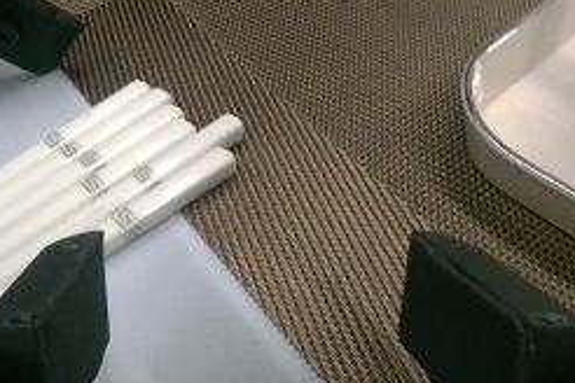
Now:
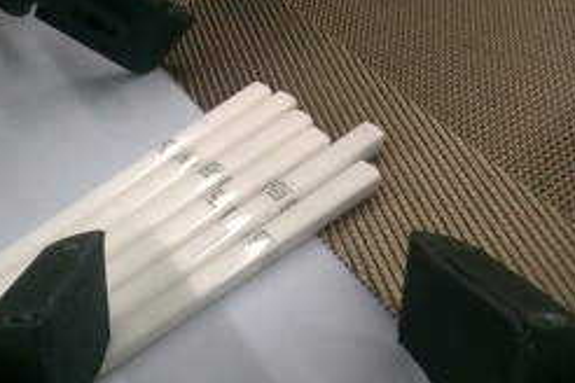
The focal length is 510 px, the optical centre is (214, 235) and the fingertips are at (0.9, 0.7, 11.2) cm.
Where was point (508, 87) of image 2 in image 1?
[360, 82]
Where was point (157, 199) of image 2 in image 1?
[40, 185]
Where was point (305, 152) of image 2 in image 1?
[171, 141]
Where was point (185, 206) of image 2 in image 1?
[63, 190]
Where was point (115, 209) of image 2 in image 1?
[3, 194]
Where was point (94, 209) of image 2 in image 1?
out of view
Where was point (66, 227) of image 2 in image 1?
out of view
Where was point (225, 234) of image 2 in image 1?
[95, 213]
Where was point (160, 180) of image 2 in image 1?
[44, 169]
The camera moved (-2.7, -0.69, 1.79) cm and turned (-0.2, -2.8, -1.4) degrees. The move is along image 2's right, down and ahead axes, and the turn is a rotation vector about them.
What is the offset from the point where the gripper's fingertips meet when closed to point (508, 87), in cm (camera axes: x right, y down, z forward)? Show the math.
In image 1: (360, 82)
Lens distortion: small
Without the rotation = (360, 82) rotated by (0.2, 2.8, 1.4) degrees = (391, 82)
Parallax in x = 391 − 508 = -117 px
Pixels from centre = 391 − 214 = 177 px
Depth = (focal length × move right − pixels from centre × move ahead) ÷ parallax = (510 × (-2.7) − 177 × 1.79) ÷ (-117) = (-1377 − 316.83) ÷ (-117) = -1693.83 ÷ (-117) = 14.5 cm
Right of the camera ≈ 8.5 cm
Down from the camera ≈ -4.3 cm
Offset = (right, down, depth) − fingertips = (8.5, -4.3, 14.5) − (0.9, 0.7, 11.2) = (7.6, -5.0, 3.3) cm
Between the fingers? no
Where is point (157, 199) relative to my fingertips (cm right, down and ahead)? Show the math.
In image 1: (40, 185)
Lens distortion: small
Without the rotation = (40, 185) rotated by (0.2, 2.8, 1.4) degrees = (69, 180)
Parallax in x = 69 − 157 = -88 px
Pixels from centre = 69 − 214 = -145 px
Depth = (focal length × move right − pixels from centre × move ahead) ÷ parallax = (510 × (-2.7) − (-145) × 1.79) ÷ (-88) = (-1377 − (-259.55)) ÷ (-88) = -1117.45 ÷ (-88) = 12.7 cm
Right of the camera = (x − centre x) × depth ÷ focal length = (157 − 214) × 12.7 ÷ 510 = -1.4 cm
Down from the camera = (y − centre y) × depth ÷ focal length = (199 − 235) × 12.7 ÷ 510 = -0.9 cm
Offset = (right, down, depth) − fingertips = (-1.4, -0.9, 12.7) − (0.9, 0.7, 11.2) = (-2.3, -1.6, 1.5) cm
Between the fingers? no
